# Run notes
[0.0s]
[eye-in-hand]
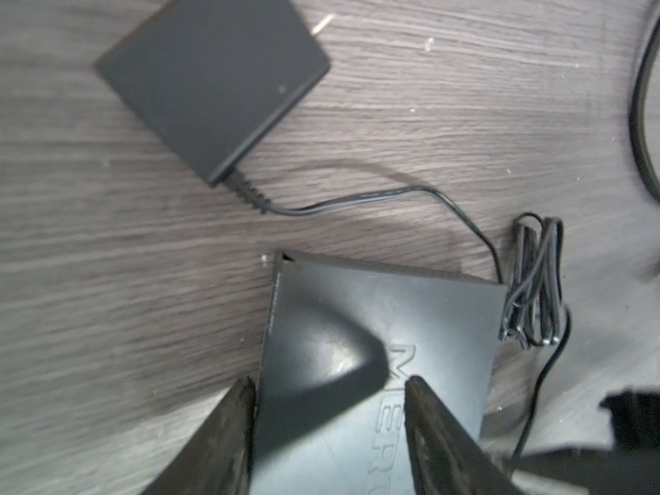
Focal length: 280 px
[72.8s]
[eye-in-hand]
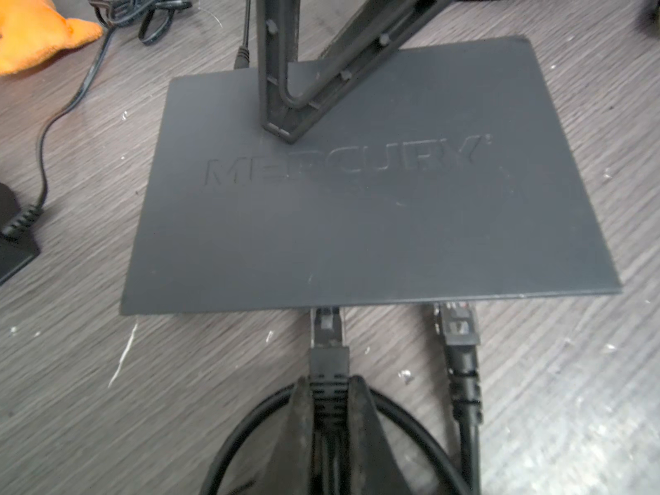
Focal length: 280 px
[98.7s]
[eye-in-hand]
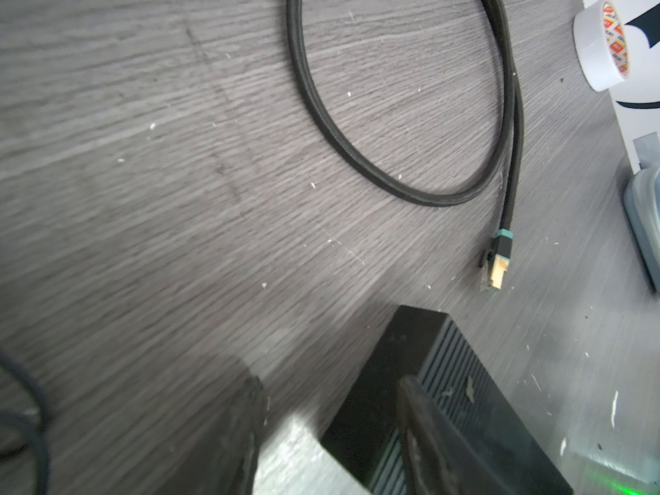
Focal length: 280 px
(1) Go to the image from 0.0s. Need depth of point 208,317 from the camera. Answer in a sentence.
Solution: Point 208,317 lies at roughly 9.9 cm from the camera.
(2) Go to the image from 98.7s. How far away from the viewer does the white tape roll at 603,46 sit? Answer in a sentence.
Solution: Relative to the camera, the white tape roll at 603,46 sits at a depth of 29.6 cm.
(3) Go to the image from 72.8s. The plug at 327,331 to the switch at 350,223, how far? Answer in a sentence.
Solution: The segment joining the plug at 327,331 and the switch at 350,223 has a length of 3.6 cm.
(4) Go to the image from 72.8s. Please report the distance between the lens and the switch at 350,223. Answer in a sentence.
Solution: The estimated depth of the switch at 350,223 from the camera is 10.2 cm.
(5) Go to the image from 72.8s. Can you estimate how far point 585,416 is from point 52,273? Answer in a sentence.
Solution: The straight-line distance between point 52,273 and point 585,416 is 22.5 cm.
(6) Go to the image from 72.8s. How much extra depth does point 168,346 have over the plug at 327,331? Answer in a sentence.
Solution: The range offset of point 168,346 beyond the plug at 327,331 is 2.2 cm.
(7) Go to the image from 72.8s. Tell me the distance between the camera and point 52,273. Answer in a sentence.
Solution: In camera coordinates, point 52,273 has a depth of 13.1 cm.
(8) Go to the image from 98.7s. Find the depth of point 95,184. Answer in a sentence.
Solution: The distance between the camera and point 95,184 comes out to 8.1 cm.
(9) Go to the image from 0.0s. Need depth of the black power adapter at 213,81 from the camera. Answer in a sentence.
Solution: The scene depth at the black power adapter at 213,81 is 6.7 cm.
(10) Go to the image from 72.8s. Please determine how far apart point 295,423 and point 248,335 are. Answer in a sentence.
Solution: The Euclidean distance from point 295,423 to point 248,335 measures 4.9 cm.
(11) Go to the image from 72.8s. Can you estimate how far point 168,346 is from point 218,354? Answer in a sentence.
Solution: The real-world distance between point 218,354 and point 168,346 is approximately 2.2 cm.
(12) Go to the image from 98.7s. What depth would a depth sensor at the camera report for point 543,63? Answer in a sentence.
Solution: Measured from the camera, point 543,63 is 26.0 cm away.
